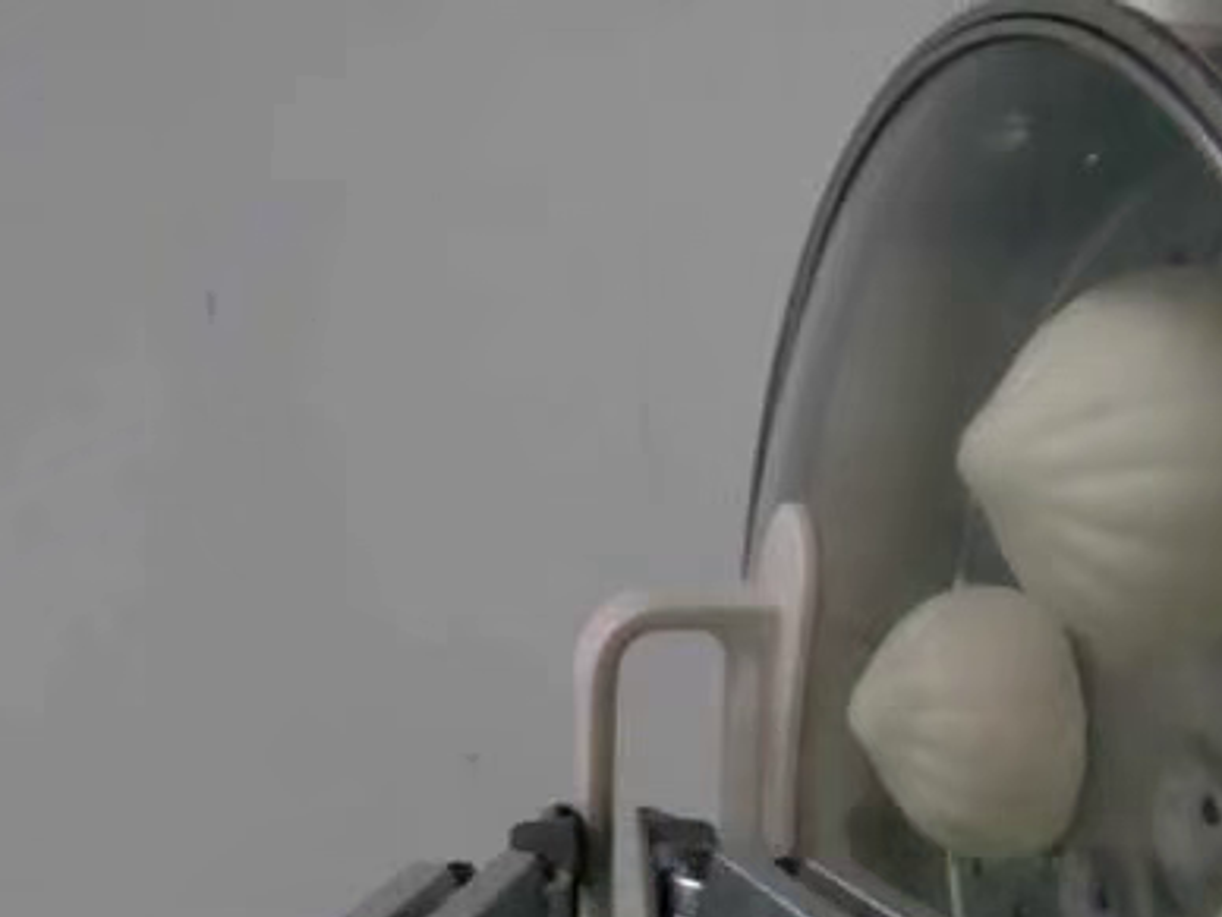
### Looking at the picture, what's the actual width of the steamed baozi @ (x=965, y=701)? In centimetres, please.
I'd say 6.0 cm.

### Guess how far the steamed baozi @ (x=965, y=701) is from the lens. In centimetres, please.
27.5 cm from the camera.

